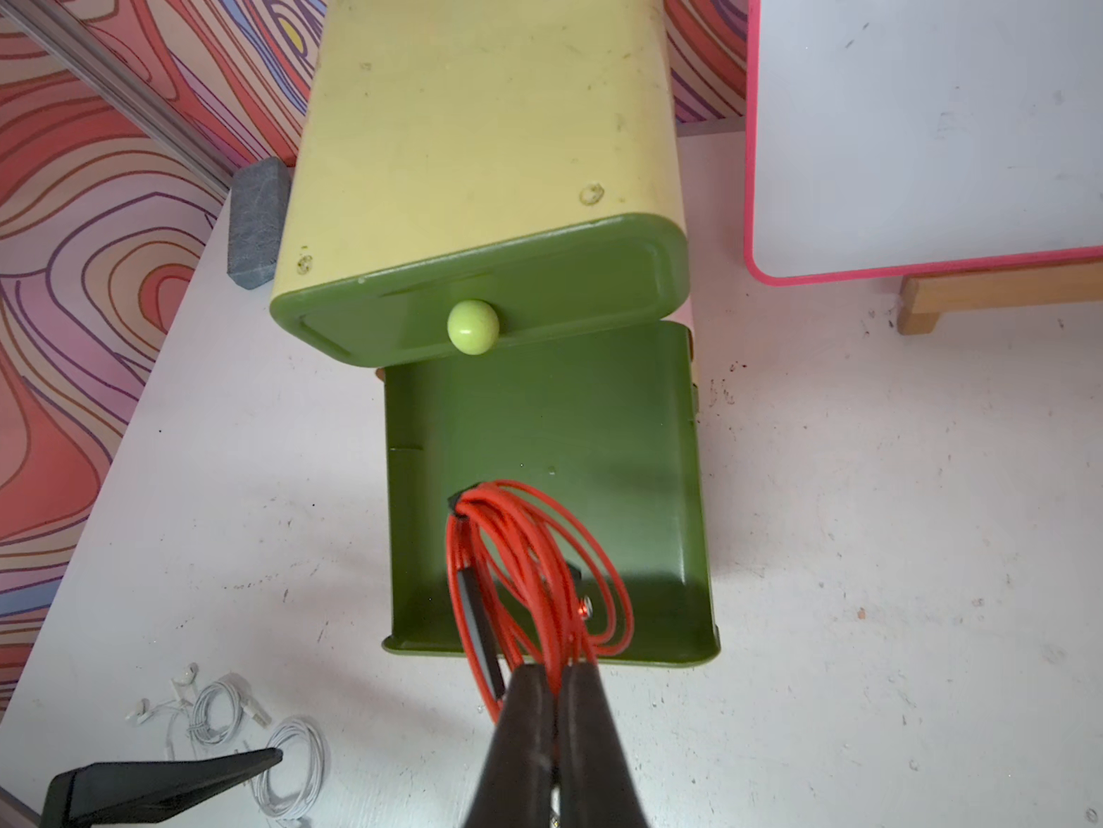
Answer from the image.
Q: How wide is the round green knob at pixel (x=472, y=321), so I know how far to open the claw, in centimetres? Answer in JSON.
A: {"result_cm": 2.3}
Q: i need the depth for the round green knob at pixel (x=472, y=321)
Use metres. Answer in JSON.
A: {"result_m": 0.217}
